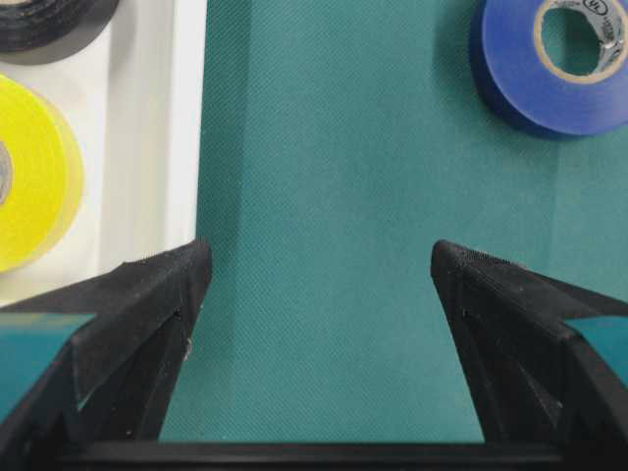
<question>How far does the spot at (x=512, y=235) lie from the point of view of this shot?</question>
<answer>24.5 centimeters</answer>
<question>How much distance separates the camera from the spot at (x=465, y=60)?</question>
<answer>24.4 centimeters</answer>
<question>Check the photo: how much farther is the spot at (x=57, y=106) than the spot at (x=476, y=256)?</question>
<answer>9.4 centimeters</answer>
<question>Give me the range from the camera to the spot at (x=560, y=130).</question>
<answer>22.8 centimeters</answer>
<question>Looking at this photo, what's the depth of the spot at (x=344, y=91)?</question>
<answer>24.2 centimeters</answer>
<question>If I'm looking through this camera, how far away is the spot at (x=19, y=218)?</question>
<answer>21.7 centimeters</answer>
